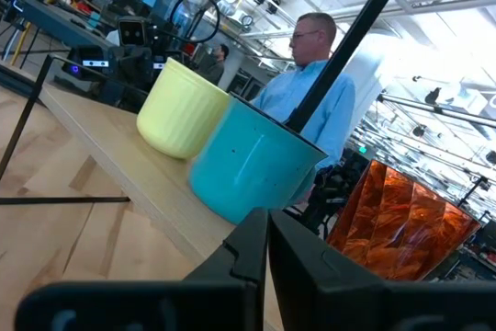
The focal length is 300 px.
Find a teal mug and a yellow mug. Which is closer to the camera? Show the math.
Teal mug: at (253, 170), depth ≈ 26.3 cm
Yellow mug: at (186, 105), depth ≈ 32.2 cm
Depths: 26.3 < 32.2
Answer: teal mug
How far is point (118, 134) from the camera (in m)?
0.31
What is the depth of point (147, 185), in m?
0.24
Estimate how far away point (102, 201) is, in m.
0.45
